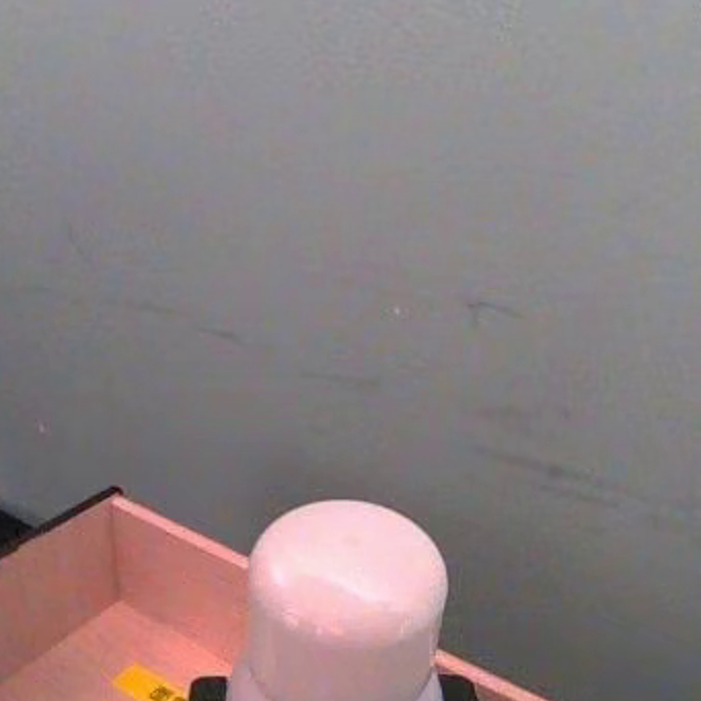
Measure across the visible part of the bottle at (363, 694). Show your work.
Real size ≈ 3.8 cm
Edge pixels: (229, 690), (440, 697)
Size in the image = √((440 - 229)² + (697 - 690)²) = 211 px
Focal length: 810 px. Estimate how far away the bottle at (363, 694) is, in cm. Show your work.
Depth = focal length · real size / size in the image = 810 · 3.8 / 211 = 14.6 cm
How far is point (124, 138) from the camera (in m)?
0.37
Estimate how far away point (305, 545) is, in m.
0.14
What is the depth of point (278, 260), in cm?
35.2
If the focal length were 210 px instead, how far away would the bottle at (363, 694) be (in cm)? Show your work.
Depth = focal length · real size / size in the image = 210 · 3.8 / 211 = 3.8 cm
